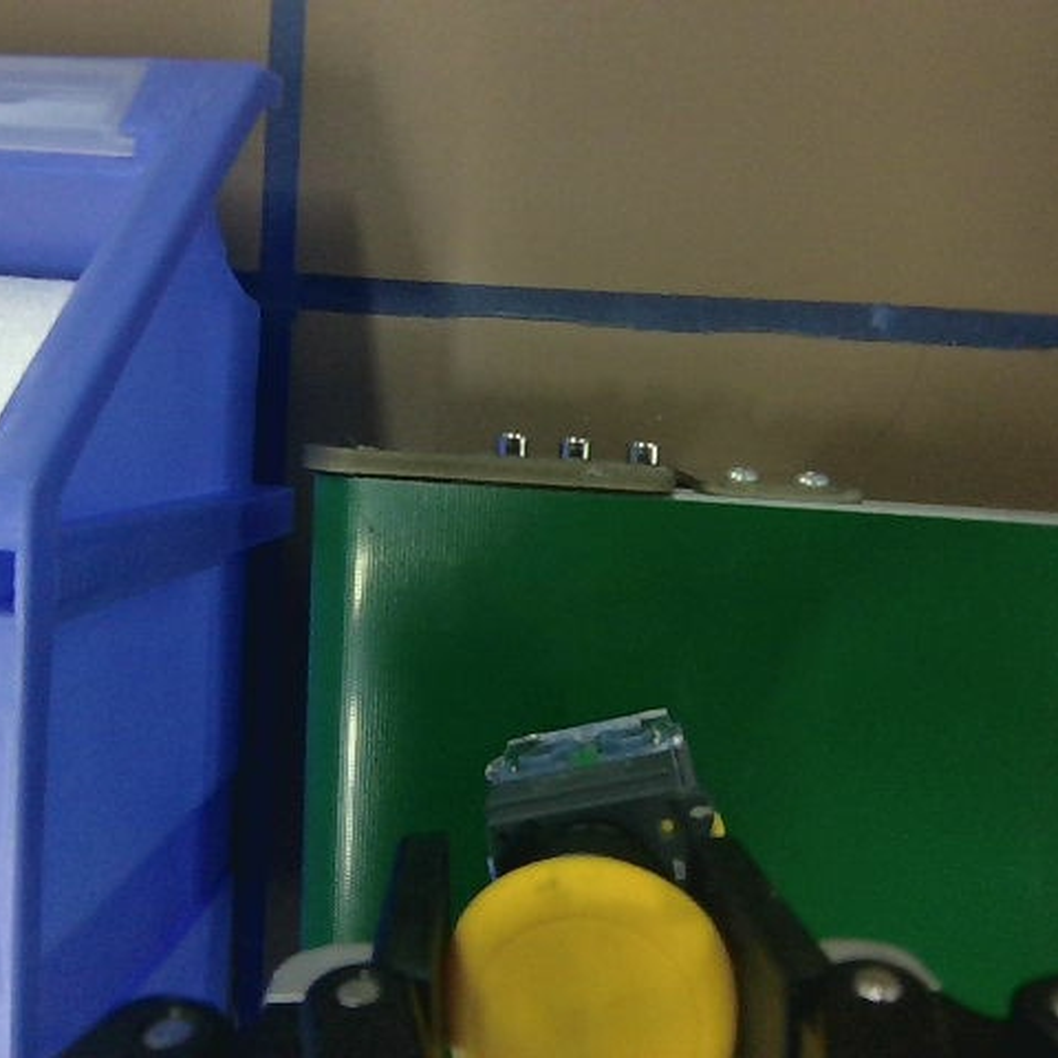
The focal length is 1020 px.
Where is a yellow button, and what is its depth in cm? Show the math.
Position in the image: (585, 957)
Opposite edges: (450, 956), (728, 956)
Size in pixels = 728 - 450 = 278 px
Real size ~ 3.6 cm
Depth = focal length * real size / size in pixels = 1020 * 3.6 / 278 = 13.2 cm
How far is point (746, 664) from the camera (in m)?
0.215
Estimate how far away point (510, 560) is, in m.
0.218
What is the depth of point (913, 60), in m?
0.265
